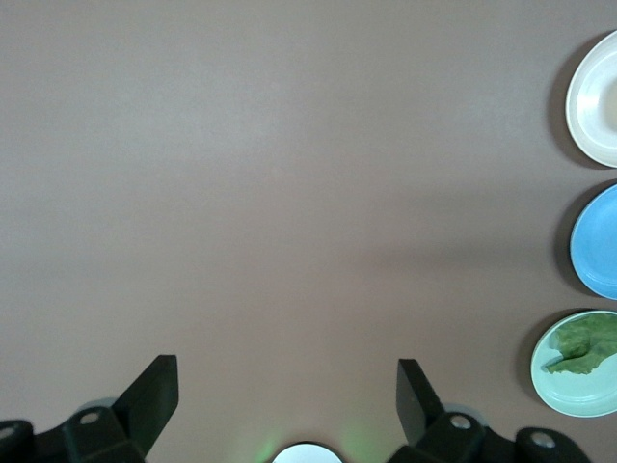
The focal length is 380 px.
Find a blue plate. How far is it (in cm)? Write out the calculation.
Position in the image: (594, 233)
Edges: (593, 199), (593, 291)
Apparent size = 291 - 199 = 92 px
Physical size ≈ 15.0 cm
Depth = focal length · physical size / apparent size = 380 · 15.0 / 92 = 62.0 cm
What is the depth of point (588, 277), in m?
0.595
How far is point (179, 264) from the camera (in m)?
0.637
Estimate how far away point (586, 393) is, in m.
0.644
